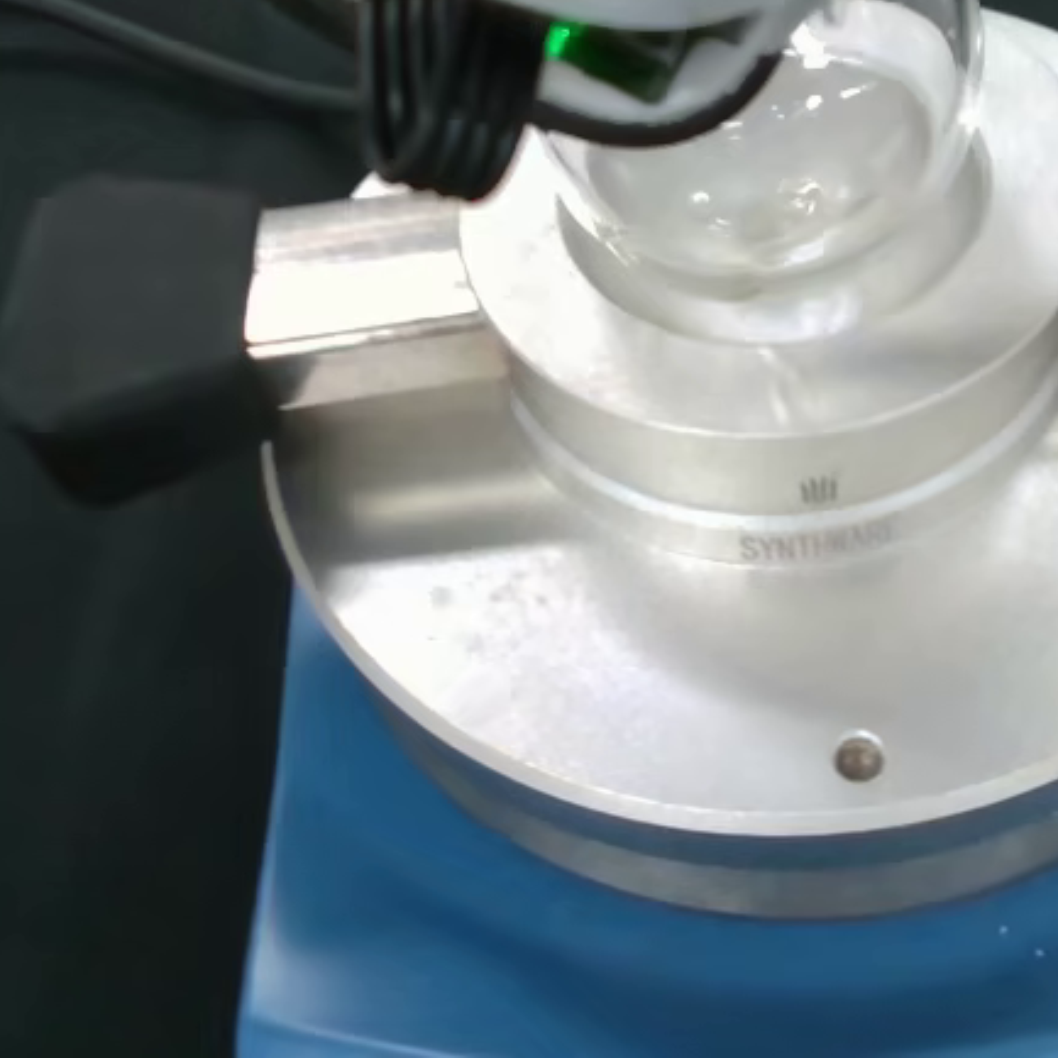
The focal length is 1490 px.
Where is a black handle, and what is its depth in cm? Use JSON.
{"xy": [125, 379], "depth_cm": 18.0}
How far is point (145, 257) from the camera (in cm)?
19.0
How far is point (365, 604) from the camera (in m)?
0.185
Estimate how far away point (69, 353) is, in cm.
18.2
